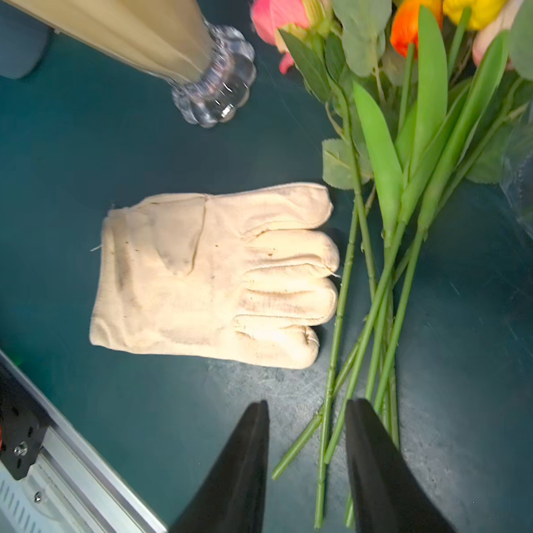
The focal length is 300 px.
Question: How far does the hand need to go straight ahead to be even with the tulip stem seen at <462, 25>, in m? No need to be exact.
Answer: 0.17 meters

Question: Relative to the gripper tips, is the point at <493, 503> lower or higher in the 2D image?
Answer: Lower

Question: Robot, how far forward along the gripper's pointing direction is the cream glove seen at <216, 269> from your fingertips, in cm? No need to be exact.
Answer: 17 centimeters

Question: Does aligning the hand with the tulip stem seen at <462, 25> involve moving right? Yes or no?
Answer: Yes

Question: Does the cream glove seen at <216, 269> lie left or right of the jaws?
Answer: Left

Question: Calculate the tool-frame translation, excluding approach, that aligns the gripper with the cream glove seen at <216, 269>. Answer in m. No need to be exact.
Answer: Left by 0.08 meters and down by 0.05 meters

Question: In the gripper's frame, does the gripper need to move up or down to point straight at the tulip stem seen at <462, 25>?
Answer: Up

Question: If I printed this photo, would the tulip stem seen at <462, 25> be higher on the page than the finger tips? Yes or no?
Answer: Yes

